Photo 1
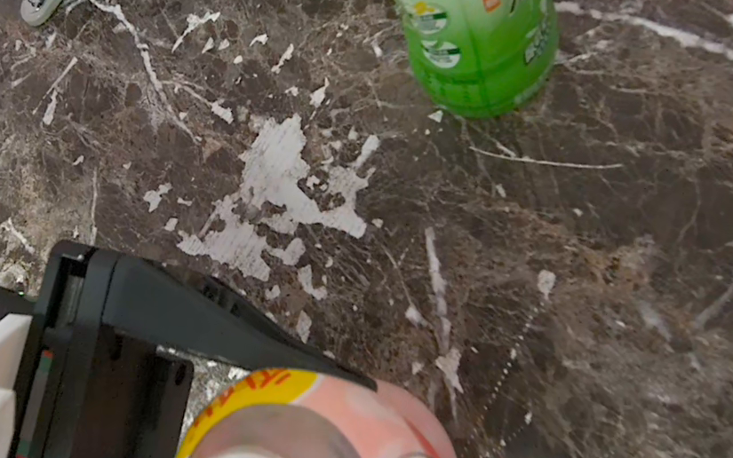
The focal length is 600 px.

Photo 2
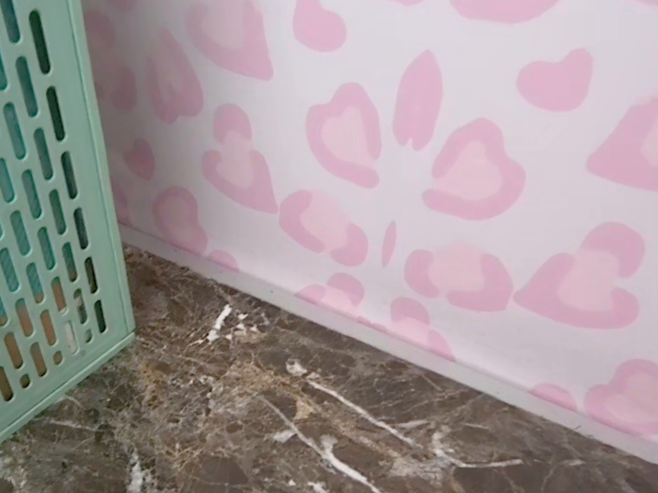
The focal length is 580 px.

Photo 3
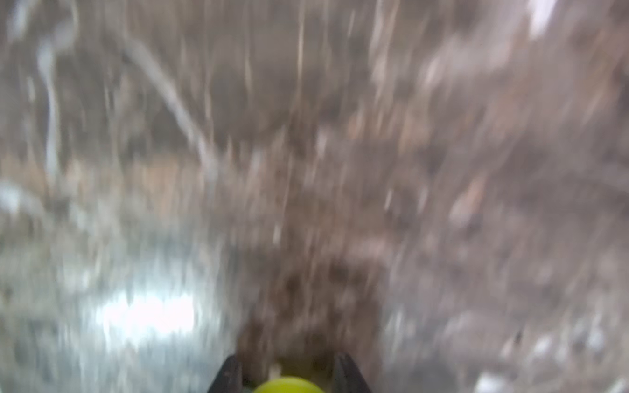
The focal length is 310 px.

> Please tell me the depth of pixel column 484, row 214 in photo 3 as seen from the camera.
about 0.092 meters
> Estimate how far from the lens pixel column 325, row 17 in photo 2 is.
about 0.384 meters
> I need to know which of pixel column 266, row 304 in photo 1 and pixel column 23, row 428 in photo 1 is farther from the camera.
pixel column 266, row 304 in photo 1
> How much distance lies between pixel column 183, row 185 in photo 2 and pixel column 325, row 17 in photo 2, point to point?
about 0.184 meters
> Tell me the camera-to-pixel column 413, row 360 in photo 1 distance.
about 0.311 meters
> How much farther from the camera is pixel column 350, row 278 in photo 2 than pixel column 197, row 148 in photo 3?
0.382 meters
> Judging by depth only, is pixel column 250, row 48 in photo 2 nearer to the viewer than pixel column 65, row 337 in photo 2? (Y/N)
N
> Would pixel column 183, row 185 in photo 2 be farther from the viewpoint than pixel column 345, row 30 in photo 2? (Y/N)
Y
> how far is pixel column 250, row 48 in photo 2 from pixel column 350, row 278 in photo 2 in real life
about 0.172 meters
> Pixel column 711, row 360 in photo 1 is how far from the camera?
about 0.281 meters
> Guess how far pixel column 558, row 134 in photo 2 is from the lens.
about 0.356 meters
